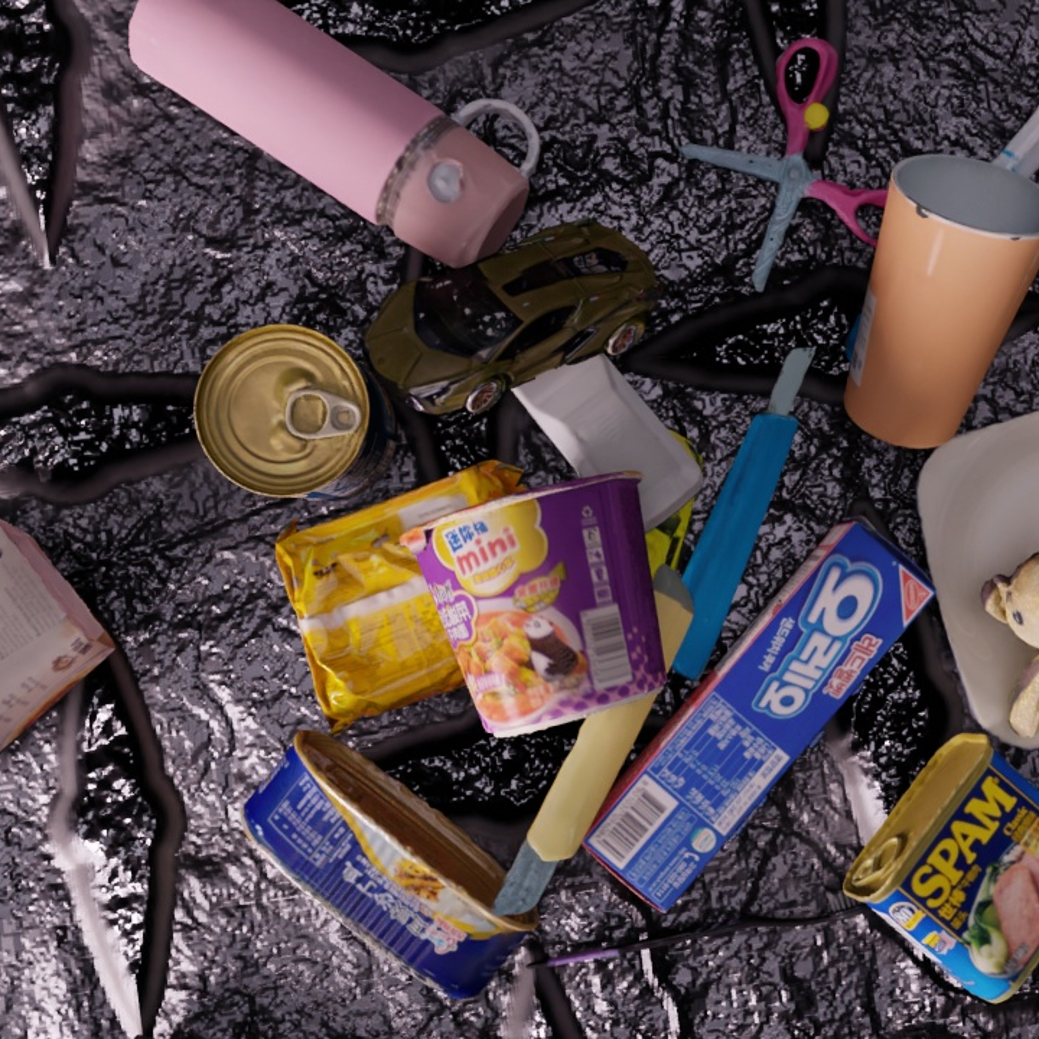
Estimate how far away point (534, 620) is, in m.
0.541
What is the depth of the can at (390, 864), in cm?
63.9
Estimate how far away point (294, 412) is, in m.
0.590
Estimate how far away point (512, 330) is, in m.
0.611
